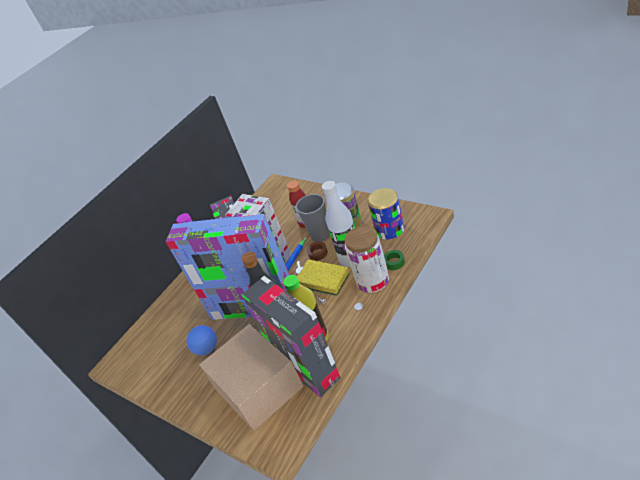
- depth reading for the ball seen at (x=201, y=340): 1.3 m.
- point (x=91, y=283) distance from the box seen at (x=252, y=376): 0.6 m.
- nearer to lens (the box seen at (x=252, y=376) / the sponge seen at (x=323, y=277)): The box.
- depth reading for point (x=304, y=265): 1.4 m.
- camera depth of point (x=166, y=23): 5.2 m.
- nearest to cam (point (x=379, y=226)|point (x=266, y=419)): Point (x=266, y=419).
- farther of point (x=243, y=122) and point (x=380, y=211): Point (x=243, y=122).
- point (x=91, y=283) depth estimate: 1.5 m.
